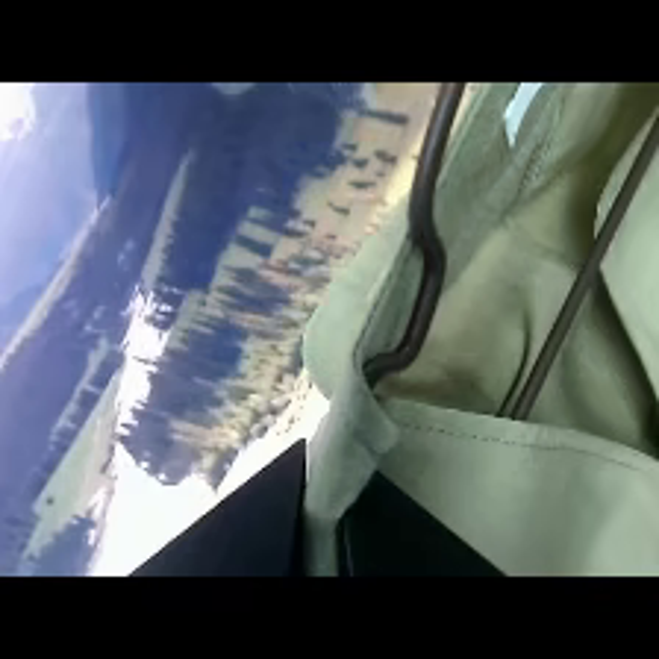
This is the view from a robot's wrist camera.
Prompt: distance the spot at x=275, y=372 and the spot at x=195, y=172
A) 161 millimetres B) 89 millimetres C) 49 millimetres D) 27 millimetres
Response: A) 161 millimetres

Prompt: Is the distance from the camera to the spot at x=195, y=172 greater than the distance to the spot at x=275, y=372?
A) Yes B) No
Response: A) Yes

Prompt: Guess how far the spot at x=169, y=422 is from the lens.
A) 425 millimetres B) 1010 millimetres C) 656 millimetres
Response: A) 425 millimetres

